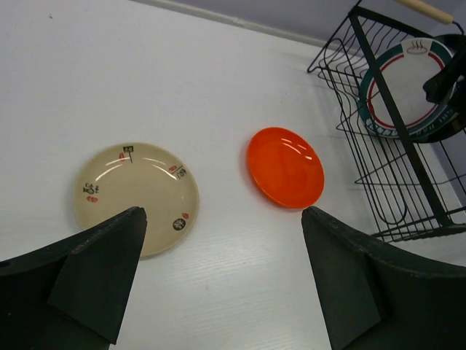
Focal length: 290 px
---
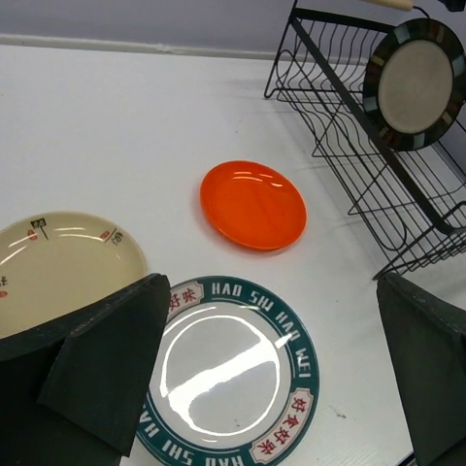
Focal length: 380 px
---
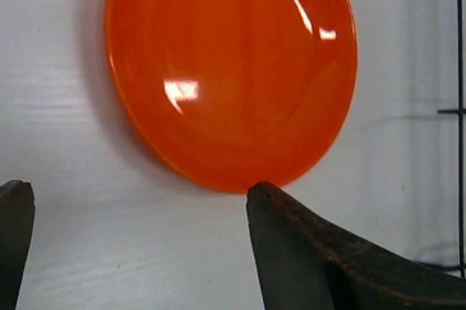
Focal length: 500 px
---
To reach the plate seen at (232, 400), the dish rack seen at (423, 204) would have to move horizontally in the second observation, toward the left.
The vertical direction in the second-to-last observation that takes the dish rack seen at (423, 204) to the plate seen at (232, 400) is down.
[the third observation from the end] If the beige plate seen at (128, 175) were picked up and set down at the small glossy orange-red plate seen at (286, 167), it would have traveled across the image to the right.
